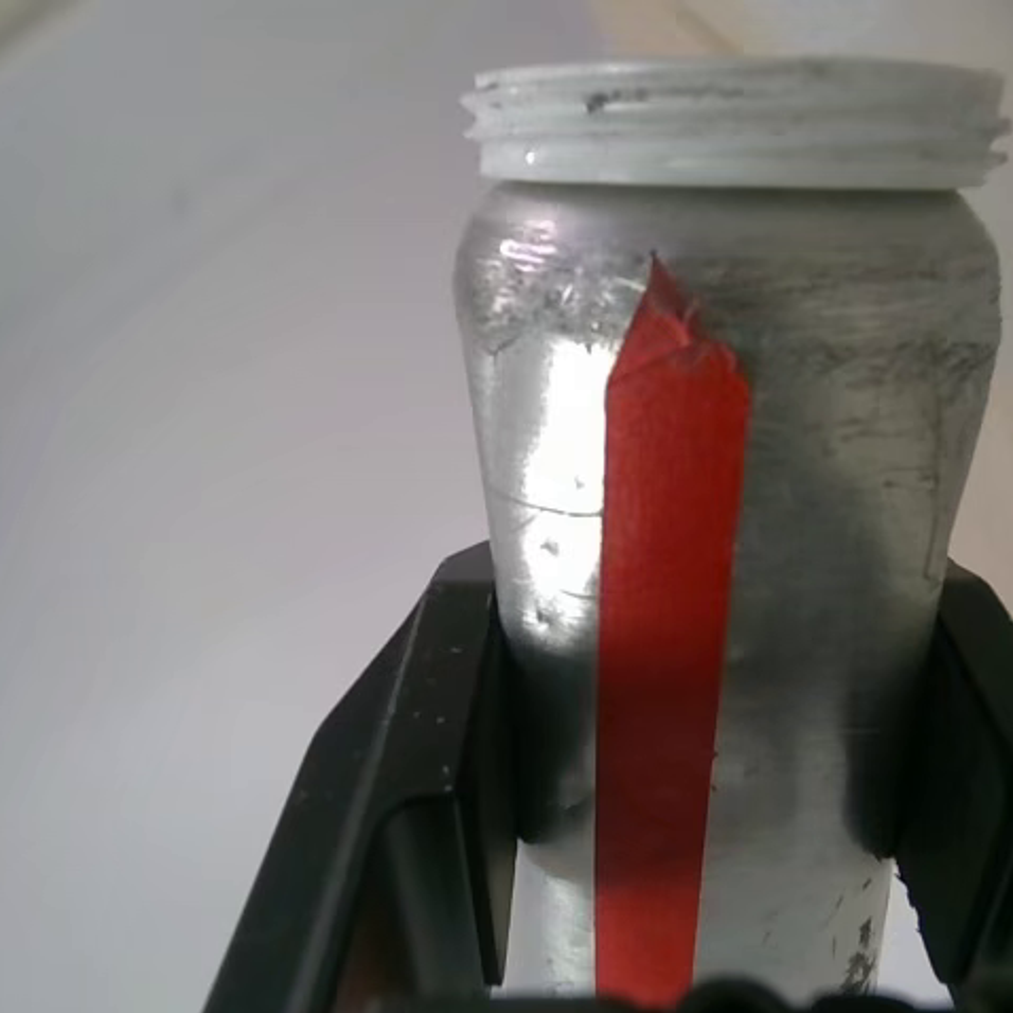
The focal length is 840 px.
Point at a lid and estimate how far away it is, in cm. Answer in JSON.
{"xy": [808, 121], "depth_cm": 5.5}
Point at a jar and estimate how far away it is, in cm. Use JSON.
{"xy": [789, 185], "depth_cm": 5.6}
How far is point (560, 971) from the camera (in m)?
0.09
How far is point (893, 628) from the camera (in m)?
0.07
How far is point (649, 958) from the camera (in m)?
0.08
